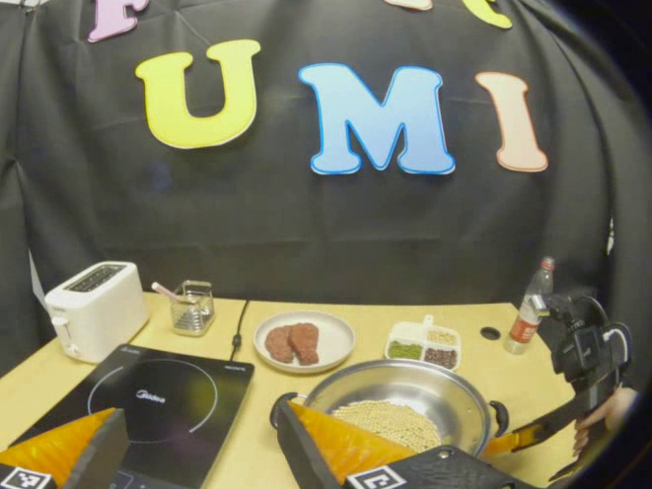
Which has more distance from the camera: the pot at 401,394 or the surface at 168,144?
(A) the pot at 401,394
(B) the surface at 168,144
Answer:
B
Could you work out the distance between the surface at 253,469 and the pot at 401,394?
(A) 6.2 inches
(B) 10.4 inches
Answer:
B
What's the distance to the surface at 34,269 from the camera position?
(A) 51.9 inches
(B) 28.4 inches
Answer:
B
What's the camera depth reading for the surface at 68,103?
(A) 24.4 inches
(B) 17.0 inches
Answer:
A
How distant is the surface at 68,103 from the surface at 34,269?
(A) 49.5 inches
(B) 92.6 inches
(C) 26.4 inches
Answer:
C
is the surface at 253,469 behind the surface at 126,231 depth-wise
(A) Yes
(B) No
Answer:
B
